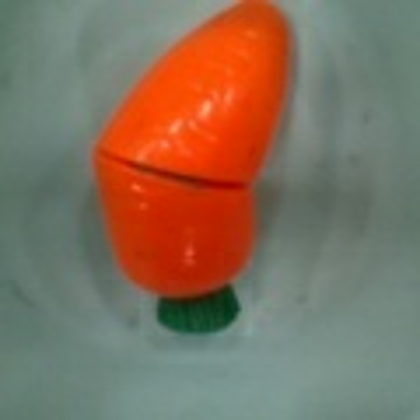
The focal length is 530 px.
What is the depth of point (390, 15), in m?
0.128
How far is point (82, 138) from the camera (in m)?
0.135
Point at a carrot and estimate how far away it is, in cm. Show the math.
Position in the image: (180, 162)
Edge pixels: (153, 287), (215, 18)
Span in the image = sqrt((215 - 153)^2 + (287 - 18)^2) = 276 px
Physical span: about 5.9 cm
Distance from the camera = focal length * physical span / span in the image = 530 * 5.9 / 276 = 11.3 cm
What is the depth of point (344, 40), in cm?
13.1
